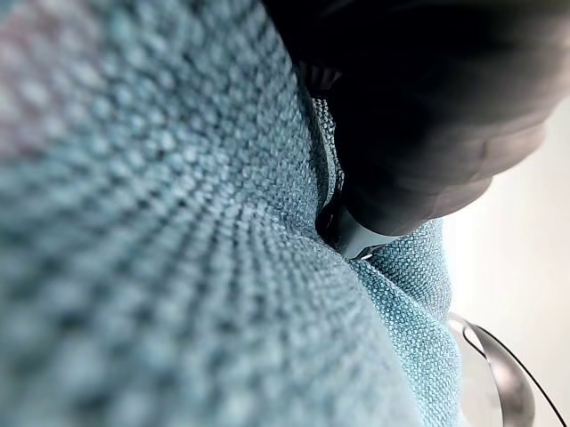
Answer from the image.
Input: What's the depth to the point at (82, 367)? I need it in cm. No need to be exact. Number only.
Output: 3
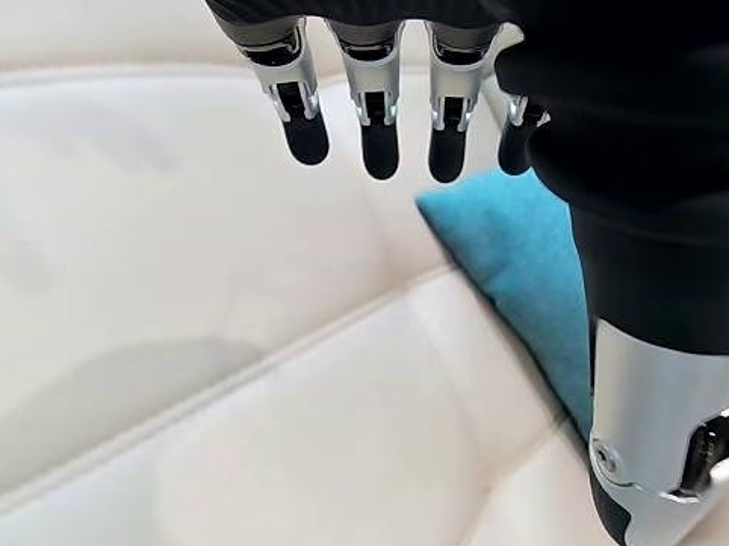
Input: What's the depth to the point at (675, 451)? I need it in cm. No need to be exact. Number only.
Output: 7
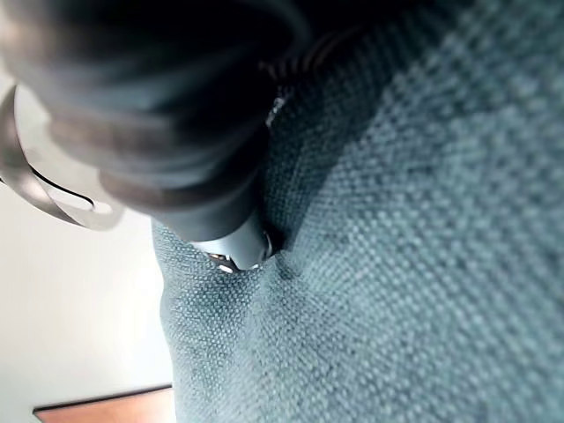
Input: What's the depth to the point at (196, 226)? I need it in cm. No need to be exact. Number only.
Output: 8
